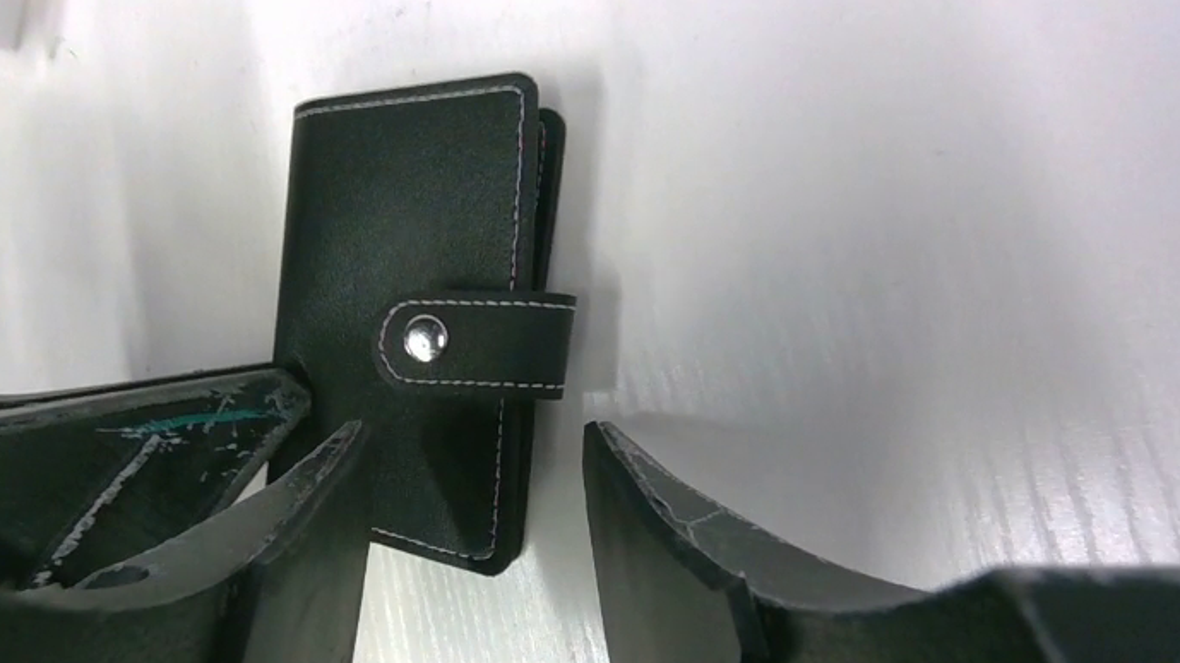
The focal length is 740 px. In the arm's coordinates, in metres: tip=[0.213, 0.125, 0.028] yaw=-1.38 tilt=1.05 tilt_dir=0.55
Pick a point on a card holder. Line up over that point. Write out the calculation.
Card holder: at (425, 328)
Where the gripper would land: (506, 432)
Offset right in the image ≈ -0.008 m
Offset up in the image ≈ 0.021 m
Image right, in the arm's axes = (cos(yaw), sin(yaw)) = (cos(-1.38), sin(-1.38)) = (0.190, -0.982)
Image up, in the arm's axes = (-sin(yaw), cos(yaw)) = (0.982, 0.190)
Move = offset right × image right + offset up × image up = -0.008 × (0.190, -0.982) + 0.021 × (0.982, 0.190) = (0.019, 0.012) m
Goal = tip + move = (0.213, 0.125) + (0.019, 0.012) = (0.232, 0.137) m
Distance to move = √(0.019² + 0.012²) = 0.022 m
Already lined up (within 0.02 m)? 0.022 ≥ 0.02, so no
